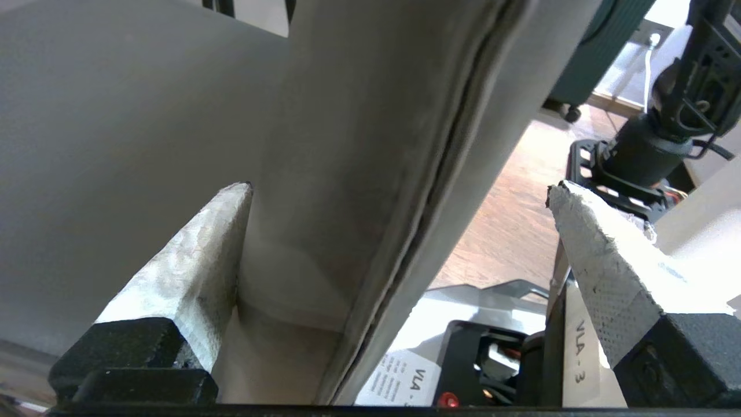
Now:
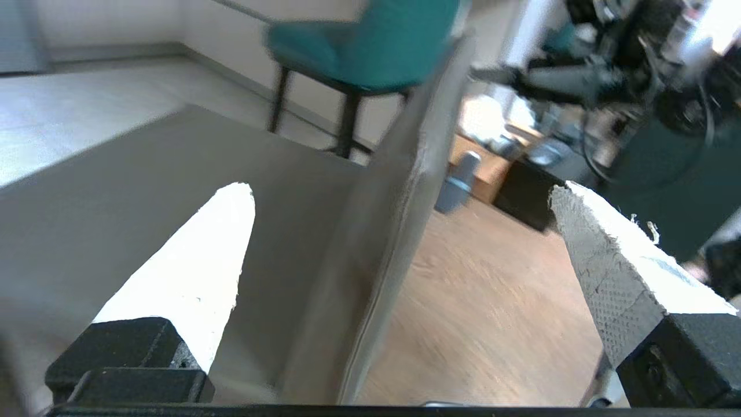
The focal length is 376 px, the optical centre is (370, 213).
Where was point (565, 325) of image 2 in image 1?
[493, 189]
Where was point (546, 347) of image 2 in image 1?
[482, 215]
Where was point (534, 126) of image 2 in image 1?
out of view
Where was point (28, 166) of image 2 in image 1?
out of view
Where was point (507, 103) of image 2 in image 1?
out of view
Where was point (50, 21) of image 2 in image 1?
out of view
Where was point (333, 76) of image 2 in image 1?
out of view
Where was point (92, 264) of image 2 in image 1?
out of view
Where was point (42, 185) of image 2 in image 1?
out of view
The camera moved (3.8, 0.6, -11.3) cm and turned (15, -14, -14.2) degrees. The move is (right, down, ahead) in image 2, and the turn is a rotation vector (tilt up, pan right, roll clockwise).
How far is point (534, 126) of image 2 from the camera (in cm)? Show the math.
In image 1: out of view, so can't triangulate
Depth by eye ≈ 188.5 cm
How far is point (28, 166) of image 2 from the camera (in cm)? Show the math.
In image 1: out of view, so can't triangulate
Depth by eye ≈ 125.1 cm
